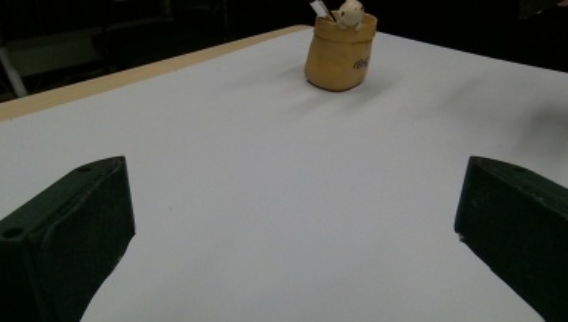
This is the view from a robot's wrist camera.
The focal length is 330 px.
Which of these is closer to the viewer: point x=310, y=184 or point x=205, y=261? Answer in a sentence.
That would be point x=205, y=261.
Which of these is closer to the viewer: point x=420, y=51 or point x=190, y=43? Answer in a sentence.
That would be point x=420, y=51.
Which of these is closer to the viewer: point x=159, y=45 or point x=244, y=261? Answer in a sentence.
That would be point x=244, y=261.
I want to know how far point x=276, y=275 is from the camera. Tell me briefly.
Somewhere near 19.9 centimeters.
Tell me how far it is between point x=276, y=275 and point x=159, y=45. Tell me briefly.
Roughly 120.0 centimeters.
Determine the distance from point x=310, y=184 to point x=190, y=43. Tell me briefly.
Straight line: 112.1 centimeters.
